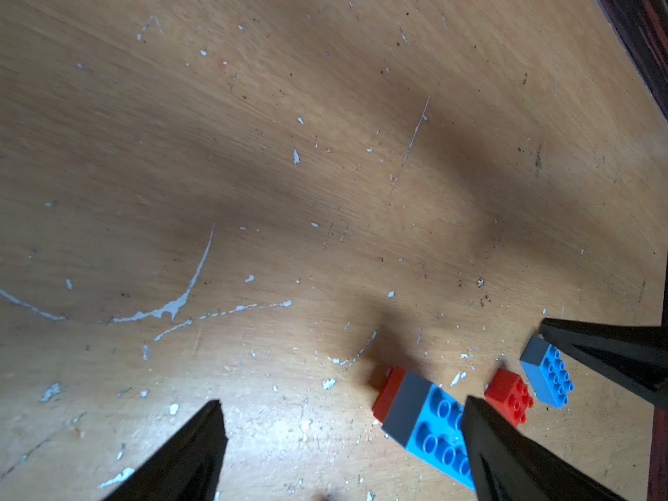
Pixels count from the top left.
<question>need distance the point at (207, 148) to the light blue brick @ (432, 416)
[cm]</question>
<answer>18.1 centimetres</answer>
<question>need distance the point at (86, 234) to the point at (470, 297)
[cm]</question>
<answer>26.3 centimetres</answer>
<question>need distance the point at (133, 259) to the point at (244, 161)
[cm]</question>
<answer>6.9 centimetres</answer>
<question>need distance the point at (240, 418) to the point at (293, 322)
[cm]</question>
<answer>5.5 centimetres</answer>
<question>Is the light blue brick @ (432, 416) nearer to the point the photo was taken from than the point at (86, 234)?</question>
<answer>Nope</answer>
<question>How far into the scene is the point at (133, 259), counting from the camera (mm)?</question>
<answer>130 millimetres from the camera.</answer>
